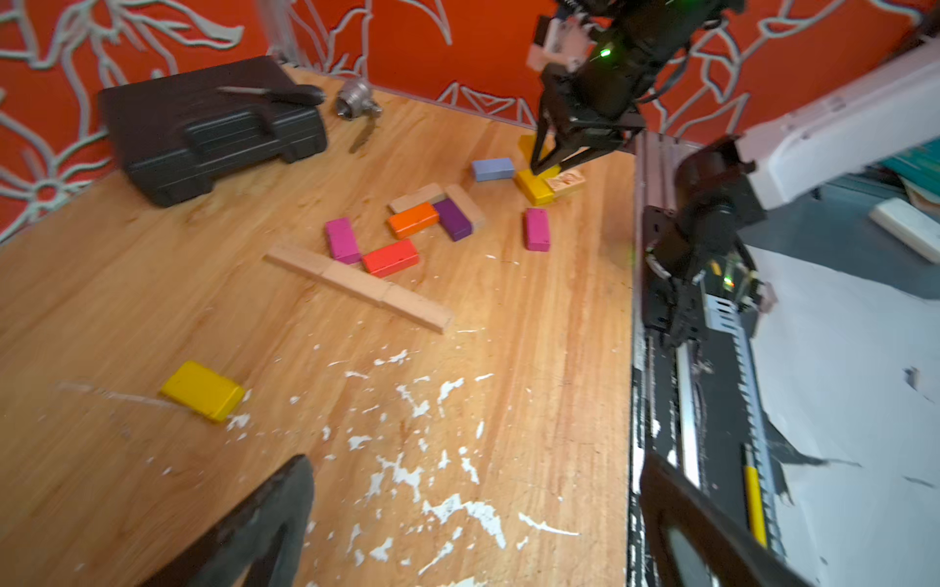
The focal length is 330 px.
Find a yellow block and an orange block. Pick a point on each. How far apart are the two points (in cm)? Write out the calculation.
Yellow block: pixel (197, 388), depth ~ 29.5 cm
Orange block: pixel (416, 218), depth ~ 43.0 cm
Gap in the image plane ~ 24.0 cm
Depth gap = 43.0 - 29.5 = 13.5 cm
Total distance = sqrt(gap in the image plane**2 + depth gap**2) = sqrt(24.0**2 + 13.5**2) = 27.5 cm
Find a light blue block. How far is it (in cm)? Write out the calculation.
Position in the image: (494, 168)
Edges: (473, 171), (513, 167)
Apparent size = sqrt((513 - 473)**2 + (171 - 167)**2) = 40 px
Real size ~ 6.2 cm
Depth = focal length * real size / apparent size = 330 * 6.2 / 40 = 51.1 cm
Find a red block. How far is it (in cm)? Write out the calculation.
Position in the image: (393, 258)
Edges: (366, 268), (416, 249)
Apparent size = sqrt((416 - 366)**2 + (268 - 249)**2) = 53 px
Real size ~ 6.2 cm
Depth = focal length * real size / apparent size = 330 * 6.2 / 53 = 38.6 cm
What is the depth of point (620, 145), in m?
0.354
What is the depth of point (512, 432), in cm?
30.9
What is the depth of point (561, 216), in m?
0.475
